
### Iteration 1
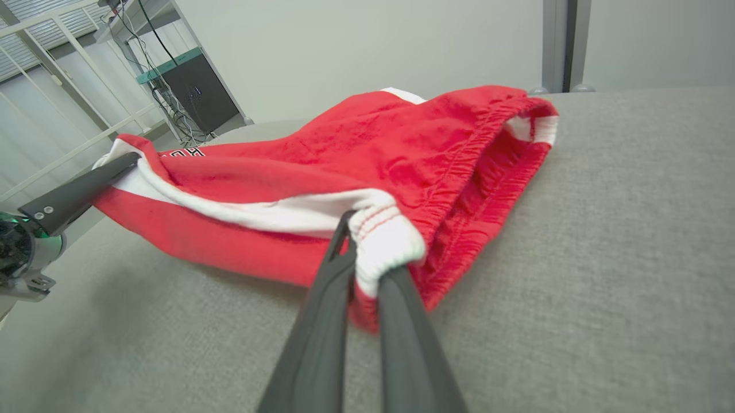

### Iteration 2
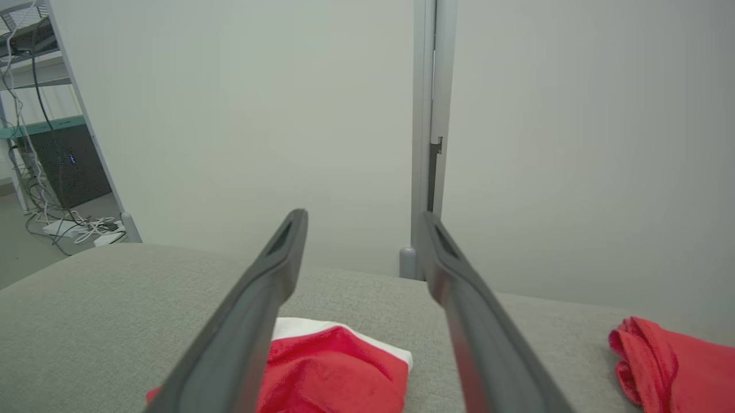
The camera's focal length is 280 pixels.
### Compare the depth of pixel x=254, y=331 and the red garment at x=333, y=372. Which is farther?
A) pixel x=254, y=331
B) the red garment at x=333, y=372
B

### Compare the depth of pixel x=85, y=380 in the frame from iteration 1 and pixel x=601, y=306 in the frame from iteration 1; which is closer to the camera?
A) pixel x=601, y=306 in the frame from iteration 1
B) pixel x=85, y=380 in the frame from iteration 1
A

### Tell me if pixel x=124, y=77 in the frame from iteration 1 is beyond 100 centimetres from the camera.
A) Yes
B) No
A

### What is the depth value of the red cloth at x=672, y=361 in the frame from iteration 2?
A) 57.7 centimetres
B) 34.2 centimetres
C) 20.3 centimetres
C

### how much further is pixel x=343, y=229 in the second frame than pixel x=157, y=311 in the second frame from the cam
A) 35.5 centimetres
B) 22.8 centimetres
A

